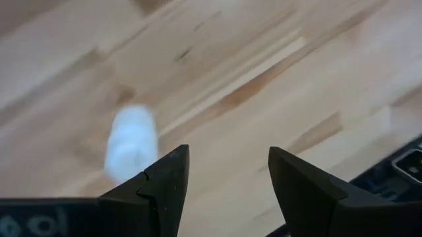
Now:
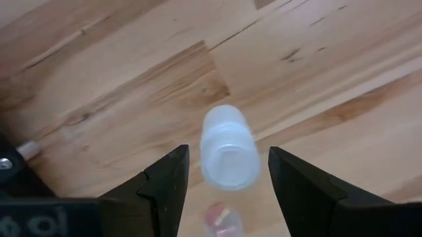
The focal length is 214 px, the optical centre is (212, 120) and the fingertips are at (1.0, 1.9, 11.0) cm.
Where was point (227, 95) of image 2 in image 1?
[132, 97]
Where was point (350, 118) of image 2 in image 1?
[241, 102]
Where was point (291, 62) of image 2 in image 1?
[184, 62]
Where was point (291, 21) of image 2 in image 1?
[177, 25]
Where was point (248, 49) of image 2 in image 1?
[143, 54]
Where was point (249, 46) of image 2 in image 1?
[143, 51]
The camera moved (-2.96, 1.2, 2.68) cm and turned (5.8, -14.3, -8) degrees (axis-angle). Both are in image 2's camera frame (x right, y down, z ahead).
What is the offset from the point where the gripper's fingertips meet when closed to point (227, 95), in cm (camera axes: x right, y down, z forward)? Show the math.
In image 1: (132, 97)
Lens distortion: small
With the camera's turn undone = (132, 97) rotated by (-5.8, 14.3, 8) degrees = (191, 113)
Shift in x = 191 - 227 = -36 px
Pixels from centre = 191 - 212 = -21 px
Depth = (focal length * move right - pixels from centre * move ahead) / shift = (214 * (-2.96) - (-21) * 2.68) / (-36) = (-633.44 - (-56.28)) / (-36) = -577.16 / (-36) = 16.0 cm
Right of the camera = (x - centre x) * depth / focal length = (227 - 212) * 16.0 / 214 = 1.1 cm
Down from the camera = (y - centre y) * depth / focal length = (95 - 120) * 16.0 / 214 = -1.9 cm
From the fingertips = (right, down, depth) - fingertips = (1.1, -1.9, 16.0) - (1.0, 1.9, 11.0) = (0.1, -3.8, 5.0) cm
Between the fingers? no
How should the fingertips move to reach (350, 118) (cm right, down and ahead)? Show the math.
In image 1: (241, 102)
Lens distortion: small
With the camera's turn undone = (241, 102) rotated by (-5.8, 14.3, 8) degrees = (299, 132)
Shift in x = 299 - 350 = -51 px
Pixels from centre = 299 - 212 = 87 px
Depth = (focal length * move right - pixels from centre * move ahead) / shift = (214 * (-2.96) - 87 * 2.68) / (-51) = (-633.44 - 233.16) / (-51) = -866.6 / (-51) = 17.0 cm
Right of the camera = (x - centre x) * depth / focal length = (350 - 212) * 17.0 / 214 = 11.0 cm
Down from the camera = (y - centre y) * depth / focal length = (118 - 120) * 17.0 / 214 = -0.2 cm
From the fingertips = (right, down, depth) - fingertips = (11.0, -0.2, 17.0) - (1.0, 1.9, 11.0) = (10.0, -2.1, 6.0) cm
Between the fingers? no
